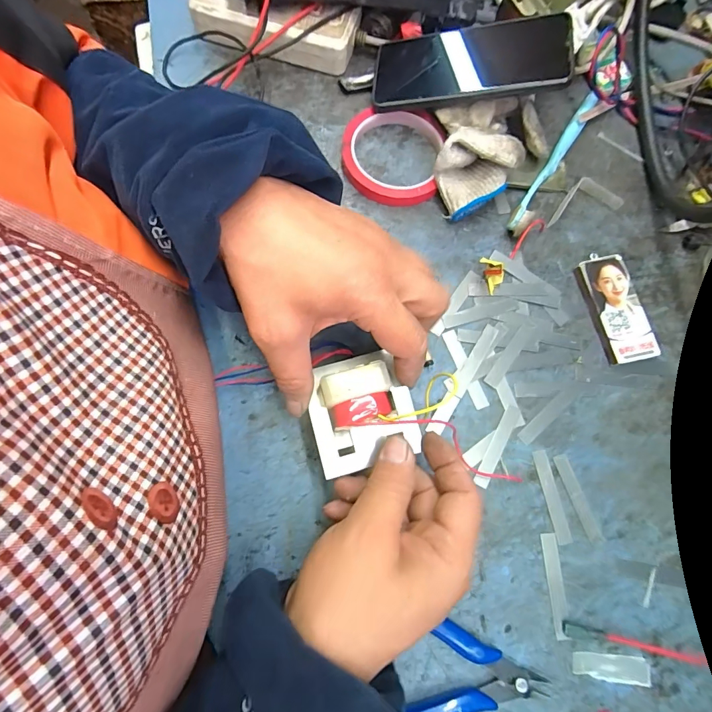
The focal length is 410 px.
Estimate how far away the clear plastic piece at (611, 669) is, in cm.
26.7
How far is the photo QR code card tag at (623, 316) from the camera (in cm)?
33.5
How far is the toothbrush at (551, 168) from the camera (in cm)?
36.5
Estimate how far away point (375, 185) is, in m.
0.35
